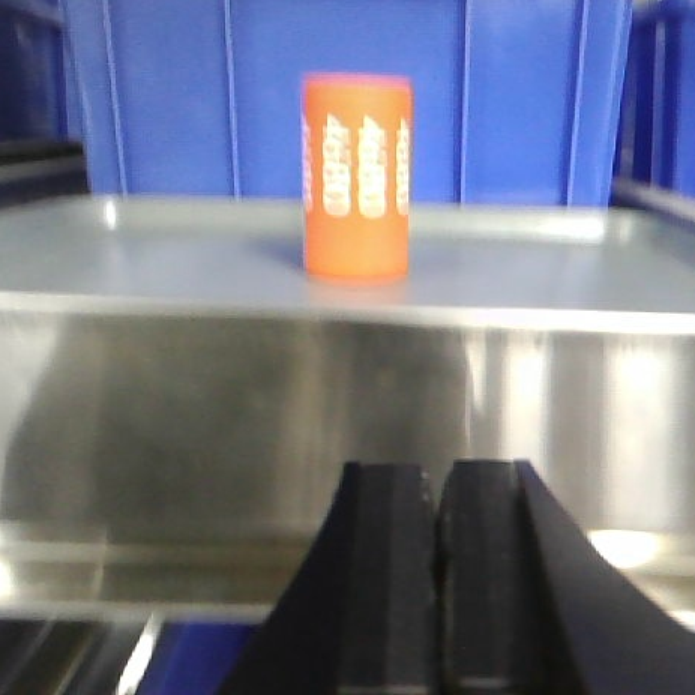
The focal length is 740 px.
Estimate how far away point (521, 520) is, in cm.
9.6
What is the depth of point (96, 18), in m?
0.433
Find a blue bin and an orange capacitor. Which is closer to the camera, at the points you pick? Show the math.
Blue bin: at (194, 63), depth ≈ 44.5 cm
Orange capacitor: at (358, 116), depth ≈ 29.8 cm
Compare the depths: 29.8 < 44.5
Answer: orange capacitor
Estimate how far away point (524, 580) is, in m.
0.087
